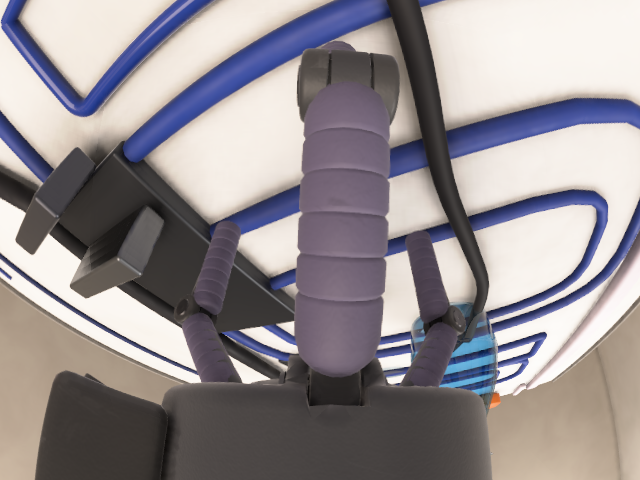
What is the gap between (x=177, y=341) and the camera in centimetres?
40.8

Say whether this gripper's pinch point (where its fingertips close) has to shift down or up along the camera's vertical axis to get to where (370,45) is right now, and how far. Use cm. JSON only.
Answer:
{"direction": "up", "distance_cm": 6.1}

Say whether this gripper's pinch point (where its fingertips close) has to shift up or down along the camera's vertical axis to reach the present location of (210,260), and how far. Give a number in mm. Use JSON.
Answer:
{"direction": "down", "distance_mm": 33}

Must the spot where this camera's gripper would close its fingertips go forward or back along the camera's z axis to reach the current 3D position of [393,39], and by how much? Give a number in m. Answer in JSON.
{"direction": "back", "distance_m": 0.026}

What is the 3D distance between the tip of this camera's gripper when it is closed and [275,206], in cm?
5.2

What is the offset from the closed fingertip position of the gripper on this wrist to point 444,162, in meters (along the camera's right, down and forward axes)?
(0.057, -0.014, 0.001)

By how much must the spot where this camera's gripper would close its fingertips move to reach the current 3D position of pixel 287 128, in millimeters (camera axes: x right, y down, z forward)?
(-20, -34, 12)

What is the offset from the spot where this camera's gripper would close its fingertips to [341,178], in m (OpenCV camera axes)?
(0.000, 0.015, -0.091)

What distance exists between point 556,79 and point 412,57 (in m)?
0.091

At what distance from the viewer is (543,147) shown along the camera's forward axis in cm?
13.5

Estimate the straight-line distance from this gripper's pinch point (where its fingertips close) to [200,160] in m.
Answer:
0.081

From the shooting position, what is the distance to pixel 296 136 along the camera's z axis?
145 millimetres

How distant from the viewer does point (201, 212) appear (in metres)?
0.189

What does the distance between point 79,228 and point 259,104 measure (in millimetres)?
183

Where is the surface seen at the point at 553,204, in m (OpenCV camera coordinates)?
(0.163, -0.025, 0.158)

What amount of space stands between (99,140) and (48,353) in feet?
6.343

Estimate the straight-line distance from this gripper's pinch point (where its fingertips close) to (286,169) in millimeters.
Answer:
43

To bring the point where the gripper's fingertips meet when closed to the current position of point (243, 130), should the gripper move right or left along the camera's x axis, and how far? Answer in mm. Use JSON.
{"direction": "left", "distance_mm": 43}

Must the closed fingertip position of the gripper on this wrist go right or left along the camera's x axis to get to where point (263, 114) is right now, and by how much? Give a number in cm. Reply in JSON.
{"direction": "left", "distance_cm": 3.1}

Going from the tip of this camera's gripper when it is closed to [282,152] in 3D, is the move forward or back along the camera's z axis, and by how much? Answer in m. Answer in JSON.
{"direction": "forward", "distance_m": 0.023}
